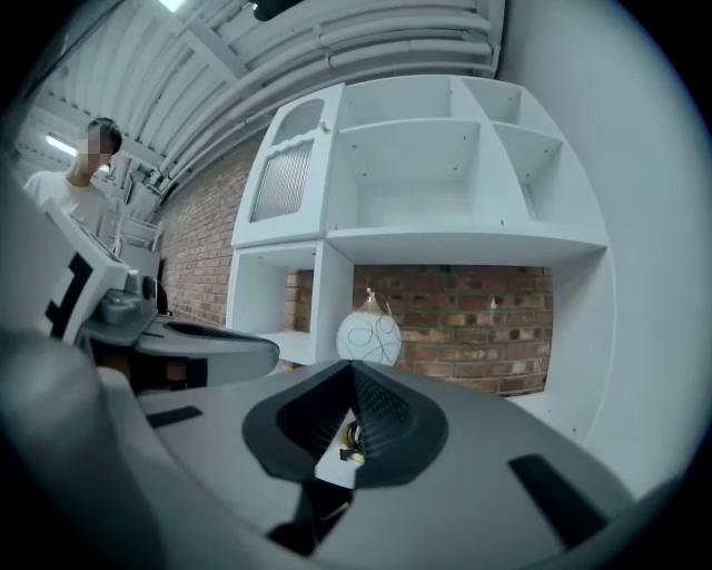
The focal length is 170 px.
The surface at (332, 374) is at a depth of 9 cm.
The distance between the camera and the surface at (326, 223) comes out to 34 cm.
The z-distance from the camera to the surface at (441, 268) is 54 cm.
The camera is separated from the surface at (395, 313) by 57 cm.
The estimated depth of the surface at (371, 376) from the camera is 9 cm.
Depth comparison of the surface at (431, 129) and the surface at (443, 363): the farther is the surface at (443, 363).
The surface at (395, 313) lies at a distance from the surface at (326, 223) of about 38 cm.
